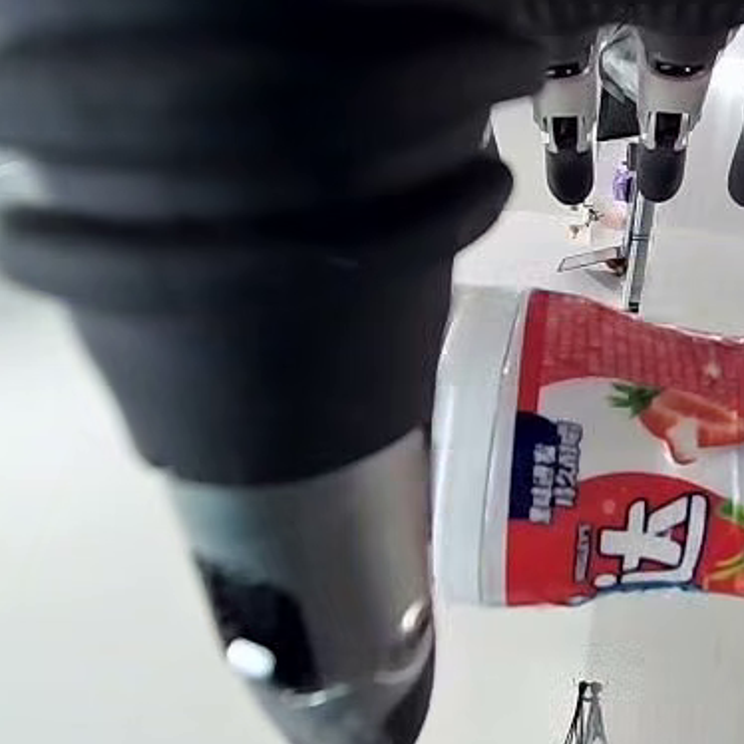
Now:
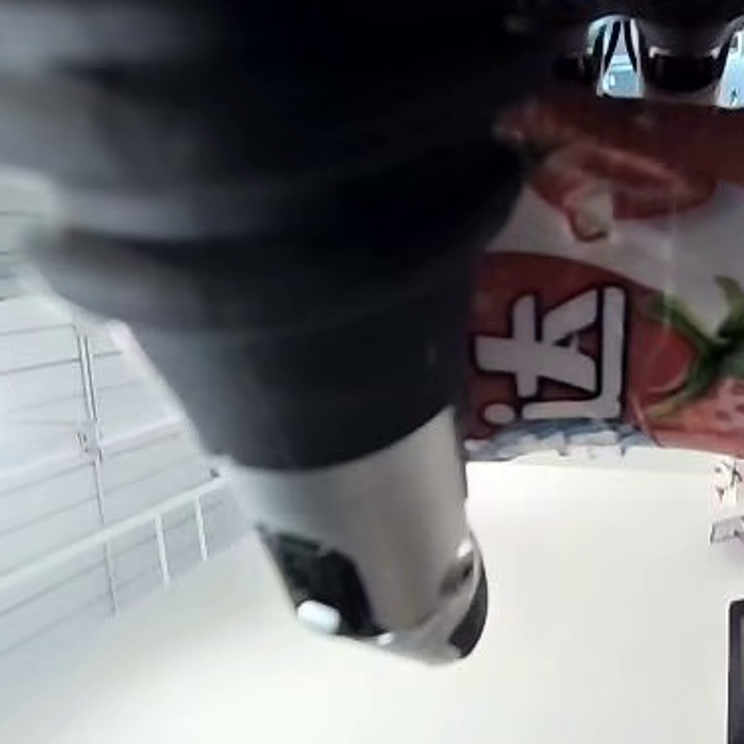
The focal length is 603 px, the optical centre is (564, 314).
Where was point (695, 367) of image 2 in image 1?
moved
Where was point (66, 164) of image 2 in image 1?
on the gripper
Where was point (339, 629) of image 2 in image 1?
on the gripper
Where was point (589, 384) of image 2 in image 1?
moved
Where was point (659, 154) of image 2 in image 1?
moved
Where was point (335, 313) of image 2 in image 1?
on the gripper
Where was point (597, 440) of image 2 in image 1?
moved
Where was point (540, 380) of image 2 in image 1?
moved
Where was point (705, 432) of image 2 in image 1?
moved
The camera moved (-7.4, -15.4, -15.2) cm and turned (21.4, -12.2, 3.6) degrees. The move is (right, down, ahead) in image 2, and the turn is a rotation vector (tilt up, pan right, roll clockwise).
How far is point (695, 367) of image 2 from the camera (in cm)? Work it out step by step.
In image 1: it moved, so can't triangulate
Depth ≈ 9.0 cm
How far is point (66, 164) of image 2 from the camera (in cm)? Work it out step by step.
In image 1: it moves with the camera, so can't triangulate
Depth ≈ 4.9 cm
